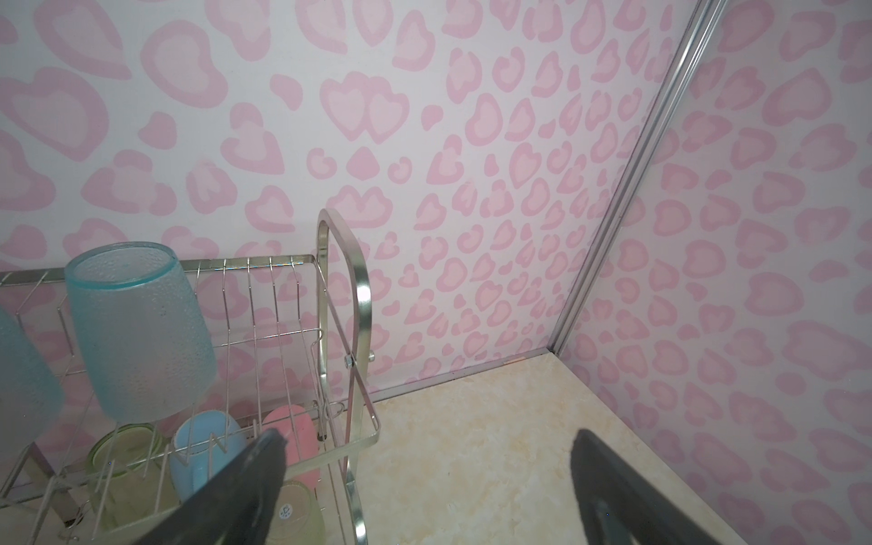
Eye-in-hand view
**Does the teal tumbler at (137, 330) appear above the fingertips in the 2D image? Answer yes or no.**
Yes

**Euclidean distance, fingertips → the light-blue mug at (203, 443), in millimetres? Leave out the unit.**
377

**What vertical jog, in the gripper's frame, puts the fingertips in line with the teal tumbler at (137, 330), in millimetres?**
41 down

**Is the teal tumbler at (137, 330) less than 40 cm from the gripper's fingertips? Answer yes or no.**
Yes

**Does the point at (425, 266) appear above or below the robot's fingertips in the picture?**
Above

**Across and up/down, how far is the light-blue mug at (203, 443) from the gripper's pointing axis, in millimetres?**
247 to the left and 230 down

